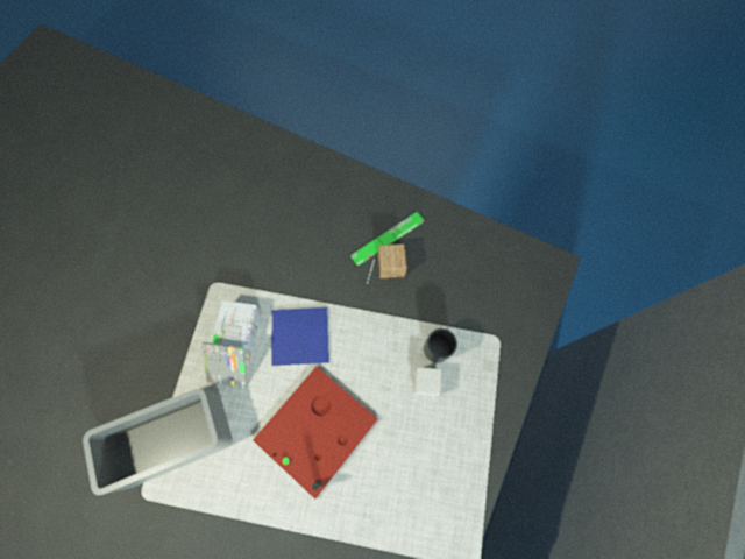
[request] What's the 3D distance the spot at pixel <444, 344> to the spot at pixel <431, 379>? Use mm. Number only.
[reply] 83
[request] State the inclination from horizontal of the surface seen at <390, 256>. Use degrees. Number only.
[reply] 0
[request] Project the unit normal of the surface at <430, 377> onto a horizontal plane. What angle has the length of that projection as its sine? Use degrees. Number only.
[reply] 0
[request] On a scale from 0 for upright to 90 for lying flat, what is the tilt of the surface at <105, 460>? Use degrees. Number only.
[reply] 0
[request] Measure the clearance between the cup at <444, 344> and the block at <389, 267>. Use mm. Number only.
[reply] 126
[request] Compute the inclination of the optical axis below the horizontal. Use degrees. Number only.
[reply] 70
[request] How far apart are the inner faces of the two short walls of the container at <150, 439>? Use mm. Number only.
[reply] 169
